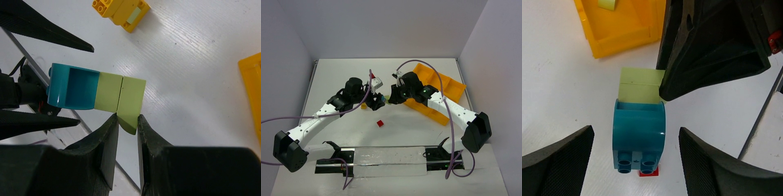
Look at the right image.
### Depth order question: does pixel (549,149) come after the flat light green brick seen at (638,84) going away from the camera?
No

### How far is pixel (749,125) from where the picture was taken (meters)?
Roughly 0.384 meters from the viewpoint.

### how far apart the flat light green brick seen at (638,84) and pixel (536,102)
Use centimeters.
approx 24.6 centimeters

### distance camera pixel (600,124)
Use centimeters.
Estimated at 33.3 centimeters.

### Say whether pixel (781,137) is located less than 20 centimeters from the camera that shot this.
No

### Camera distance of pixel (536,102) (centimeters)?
Close to 32.0 centimeters.

